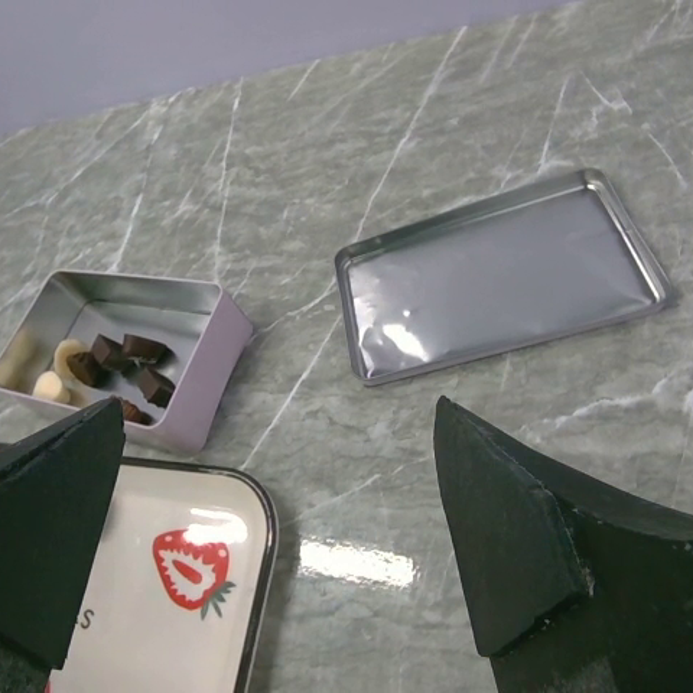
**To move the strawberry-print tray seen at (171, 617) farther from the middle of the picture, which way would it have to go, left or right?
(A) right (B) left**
(B)

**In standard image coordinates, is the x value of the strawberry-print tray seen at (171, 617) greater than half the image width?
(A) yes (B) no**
(B)

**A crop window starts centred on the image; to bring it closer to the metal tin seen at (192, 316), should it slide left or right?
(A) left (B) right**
(A)

